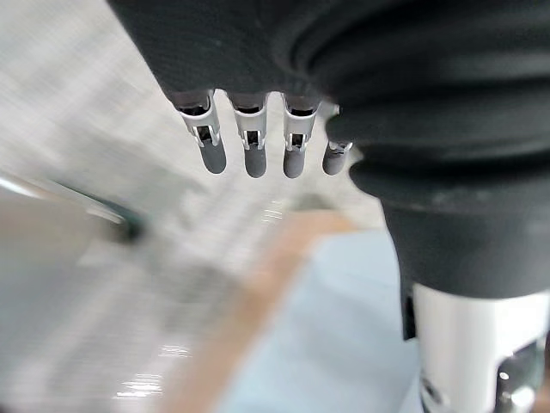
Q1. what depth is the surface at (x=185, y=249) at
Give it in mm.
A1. The surface at (x=185, y=249) sits about 512 mm away.

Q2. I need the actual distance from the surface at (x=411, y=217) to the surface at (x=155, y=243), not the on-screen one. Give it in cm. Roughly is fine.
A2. roughly 50 cm

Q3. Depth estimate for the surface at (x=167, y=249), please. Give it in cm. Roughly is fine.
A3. It's 50 cm away.

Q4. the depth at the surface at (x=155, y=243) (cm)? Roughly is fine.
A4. Roughly 49 cm from the viewpoint.

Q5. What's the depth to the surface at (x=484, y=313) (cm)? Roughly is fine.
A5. I'd say 6 cm.

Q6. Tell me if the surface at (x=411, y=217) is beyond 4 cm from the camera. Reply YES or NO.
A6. YES

